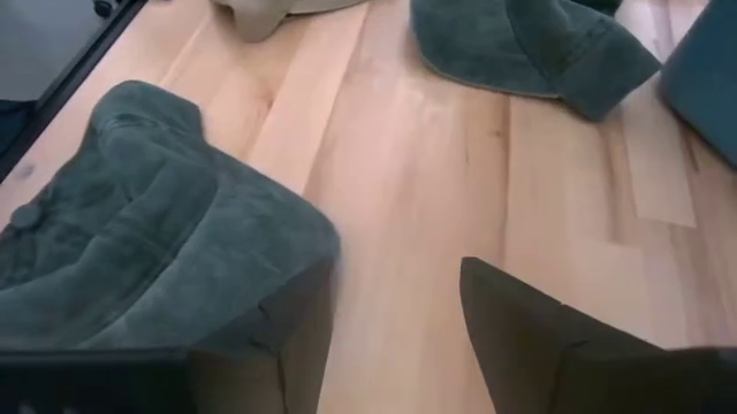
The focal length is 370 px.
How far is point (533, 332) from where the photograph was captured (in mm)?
69

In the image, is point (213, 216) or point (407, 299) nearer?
point (213, 216)

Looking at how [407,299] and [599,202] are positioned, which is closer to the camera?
[407,299]

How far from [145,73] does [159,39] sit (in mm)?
40

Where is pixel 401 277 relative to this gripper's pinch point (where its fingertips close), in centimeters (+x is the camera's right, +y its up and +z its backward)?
(1.2, -2.4, -12.4)

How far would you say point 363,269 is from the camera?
23.5cm

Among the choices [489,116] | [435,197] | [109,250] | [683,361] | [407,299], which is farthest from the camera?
[489,116]

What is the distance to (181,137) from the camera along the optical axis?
0.232 meters

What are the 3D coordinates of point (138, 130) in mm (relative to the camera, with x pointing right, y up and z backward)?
(-128, 44, -209)

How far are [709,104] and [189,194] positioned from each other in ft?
1.242

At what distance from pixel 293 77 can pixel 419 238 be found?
170mm

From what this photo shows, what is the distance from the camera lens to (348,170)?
267 millimetres

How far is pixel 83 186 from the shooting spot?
9.42 inches

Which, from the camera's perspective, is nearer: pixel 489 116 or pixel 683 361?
pixel 683 361

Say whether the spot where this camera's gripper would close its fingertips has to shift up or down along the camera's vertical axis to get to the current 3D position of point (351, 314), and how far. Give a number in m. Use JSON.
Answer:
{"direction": "down", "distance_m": 0.044}

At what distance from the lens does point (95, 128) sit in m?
0.232

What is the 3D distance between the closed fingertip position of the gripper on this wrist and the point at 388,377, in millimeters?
124

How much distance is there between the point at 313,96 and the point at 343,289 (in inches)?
6.24

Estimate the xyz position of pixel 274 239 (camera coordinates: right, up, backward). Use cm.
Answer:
(-4.9, -1.7, -20.4)

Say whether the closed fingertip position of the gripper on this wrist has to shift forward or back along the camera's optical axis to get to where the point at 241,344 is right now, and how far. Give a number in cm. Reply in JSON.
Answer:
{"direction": "back", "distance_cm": 5.1}

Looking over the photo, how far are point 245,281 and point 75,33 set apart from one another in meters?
1.851

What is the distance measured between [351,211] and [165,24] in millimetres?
248

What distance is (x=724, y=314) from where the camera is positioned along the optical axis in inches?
9.23

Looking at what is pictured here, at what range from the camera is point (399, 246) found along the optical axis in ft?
0.796

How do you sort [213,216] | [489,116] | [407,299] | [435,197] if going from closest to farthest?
[213,216] → [407,299] → [435,197] → [489,116]

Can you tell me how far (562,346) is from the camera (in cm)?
6.1

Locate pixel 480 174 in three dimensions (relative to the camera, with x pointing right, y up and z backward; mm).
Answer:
(84, 25, -272)
